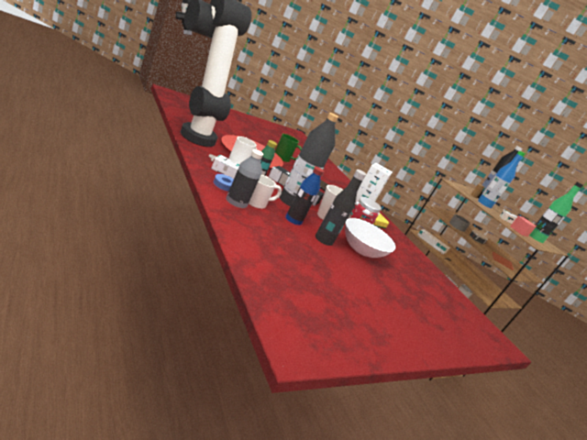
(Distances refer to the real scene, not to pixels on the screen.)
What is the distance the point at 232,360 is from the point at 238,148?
85.5cm

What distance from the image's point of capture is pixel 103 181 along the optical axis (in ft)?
7.755

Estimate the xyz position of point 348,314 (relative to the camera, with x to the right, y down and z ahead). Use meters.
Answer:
(0.124, 0.216, 0.938)

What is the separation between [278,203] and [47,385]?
2.930 feet

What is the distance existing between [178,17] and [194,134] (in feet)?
1.448

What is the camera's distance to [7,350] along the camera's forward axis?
1291mm

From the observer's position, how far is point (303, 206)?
3.927ft

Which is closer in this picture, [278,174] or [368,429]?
[278,174]

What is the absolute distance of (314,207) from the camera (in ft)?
4.598

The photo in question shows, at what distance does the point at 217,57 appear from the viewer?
135.3cm

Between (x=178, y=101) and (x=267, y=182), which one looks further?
(x=178, y=101)

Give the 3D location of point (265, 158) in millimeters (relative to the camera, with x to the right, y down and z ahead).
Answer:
(-93, -206, 1375)

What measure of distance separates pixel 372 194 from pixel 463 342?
56.6 centimetres

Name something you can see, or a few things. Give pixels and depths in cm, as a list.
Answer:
- bottle [339,211]: 114.7 cm
- mug [264,192]: 119.1 cm

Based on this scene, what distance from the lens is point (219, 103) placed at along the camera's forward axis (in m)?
1.398

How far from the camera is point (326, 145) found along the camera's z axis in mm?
1233

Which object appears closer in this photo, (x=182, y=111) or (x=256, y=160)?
(x=256, y=160)

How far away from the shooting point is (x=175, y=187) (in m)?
2.671
